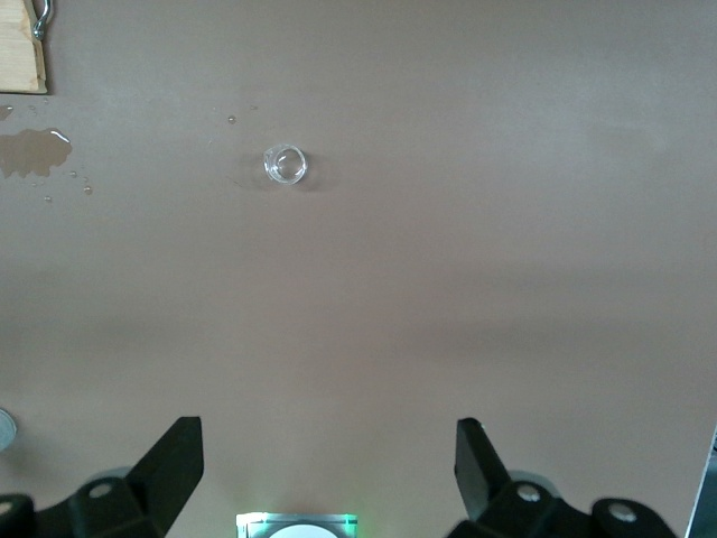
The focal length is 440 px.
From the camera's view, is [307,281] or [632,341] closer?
[307,281]

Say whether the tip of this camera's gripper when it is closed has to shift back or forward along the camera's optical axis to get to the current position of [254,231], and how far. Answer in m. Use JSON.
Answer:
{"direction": "forward", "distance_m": 0.431}

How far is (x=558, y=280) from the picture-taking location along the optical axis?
2.061 ft

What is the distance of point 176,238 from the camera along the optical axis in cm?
59.3

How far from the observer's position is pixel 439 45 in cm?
54.8

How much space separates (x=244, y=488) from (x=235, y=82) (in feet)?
1.989

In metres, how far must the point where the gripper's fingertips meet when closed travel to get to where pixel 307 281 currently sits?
0.457

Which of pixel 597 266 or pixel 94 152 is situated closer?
pixel 94 152

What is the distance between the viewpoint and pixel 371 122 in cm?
56.7

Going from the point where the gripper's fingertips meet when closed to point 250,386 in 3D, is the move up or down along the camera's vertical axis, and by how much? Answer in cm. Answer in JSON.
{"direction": "down", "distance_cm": 11.3}

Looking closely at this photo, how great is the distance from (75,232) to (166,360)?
216 mm

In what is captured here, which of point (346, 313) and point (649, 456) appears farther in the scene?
point (649, 456)

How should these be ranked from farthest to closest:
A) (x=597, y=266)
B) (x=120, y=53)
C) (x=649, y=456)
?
(x=649, y=456) > (x=597, y=266) > (x=120, y=53)

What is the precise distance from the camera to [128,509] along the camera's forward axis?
0.100 meters

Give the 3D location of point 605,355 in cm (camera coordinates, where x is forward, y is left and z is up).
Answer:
(65.9, -37.4, -13.0)

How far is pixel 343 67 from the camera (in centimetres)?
55.0

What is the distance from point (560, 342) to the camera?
2.135 ft

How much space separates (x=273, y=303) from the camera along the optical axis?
619mm

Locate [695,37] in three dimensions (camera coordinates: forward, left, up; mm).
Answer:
(560, -434, 303)

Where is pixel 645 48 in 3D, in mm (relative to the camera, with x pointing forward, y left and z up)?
(560, -371, 290)

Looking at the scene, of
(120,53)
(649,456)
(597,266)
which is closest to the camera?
(120,53)

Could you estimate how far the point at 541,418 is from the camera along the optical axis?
680 mm

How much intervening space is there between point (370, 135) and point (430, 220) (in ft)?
0.462

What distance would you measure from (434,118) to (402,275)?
21.5cm

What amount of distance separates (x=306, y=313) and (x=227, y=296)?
113 millimetres

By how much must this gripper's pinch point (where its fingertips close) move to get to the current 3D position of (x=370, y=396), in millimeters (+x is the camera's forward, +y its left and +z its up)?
(495, -24, -131)

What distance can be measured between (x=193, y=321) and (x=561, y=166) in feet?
1.838
